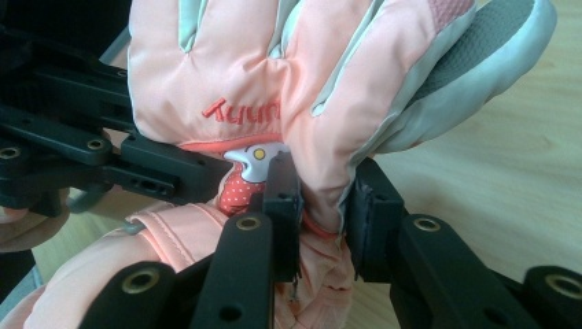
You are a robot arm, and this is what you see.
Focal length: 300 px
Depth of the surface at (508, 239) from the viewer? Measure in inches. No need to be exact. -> Roughly 7 inches.
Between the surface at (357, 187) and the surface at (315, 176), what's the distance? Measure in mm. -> Roughly 12 millimetres.
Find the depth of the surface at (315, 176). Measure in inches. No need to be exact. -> Roughly 3 inches.
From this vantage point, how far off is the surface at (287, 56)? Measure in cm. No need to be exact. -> Roughly 8 centimetres.
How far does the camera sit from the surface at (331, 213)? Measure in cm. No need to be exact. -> Roughly 9 centimetres.
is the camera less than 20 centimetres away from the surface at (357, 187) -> Yes.
